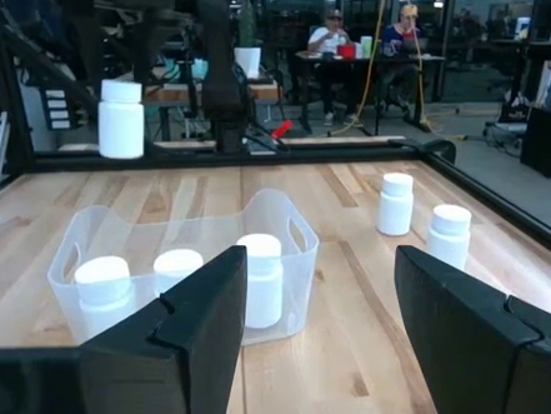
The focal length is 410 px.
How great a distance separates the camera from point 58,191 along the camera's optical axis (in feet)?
2.103

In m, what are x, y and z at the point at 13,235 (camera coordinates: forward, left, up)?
(0.510, 0.324, -0.035)

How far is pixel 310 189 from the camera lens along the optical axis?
25.68 inches

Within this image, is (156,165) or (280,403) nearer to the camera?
(280,403)

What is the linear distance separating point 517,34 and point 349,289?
4060 mm

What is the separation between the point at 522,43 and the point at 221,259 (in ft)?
13.723

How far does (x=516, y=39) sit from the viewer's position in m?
3.482

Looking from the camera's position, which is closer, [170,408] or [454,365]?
[170,408]

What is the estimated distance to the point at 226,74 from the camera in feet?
2.174

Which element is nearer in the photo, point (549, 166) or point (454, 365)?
point (454, 365)

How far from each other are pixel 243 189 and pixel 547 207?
273.6cm

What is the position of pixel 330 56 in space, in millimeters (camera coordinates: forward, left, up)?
(3788, -521, 1417)

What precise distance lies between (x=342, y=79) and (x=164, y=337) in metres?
4.659

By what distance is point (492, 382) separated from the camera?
0.066 meters

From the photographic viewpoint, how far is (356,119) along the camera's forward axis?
4.573 m

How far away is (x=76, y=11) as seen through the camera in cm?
33.5

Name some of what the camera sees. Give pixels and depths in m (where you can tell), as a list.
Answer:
- table (419, 219): 0.548 m
- basket (188, 269)

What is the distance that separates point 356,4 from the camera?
13.049ft
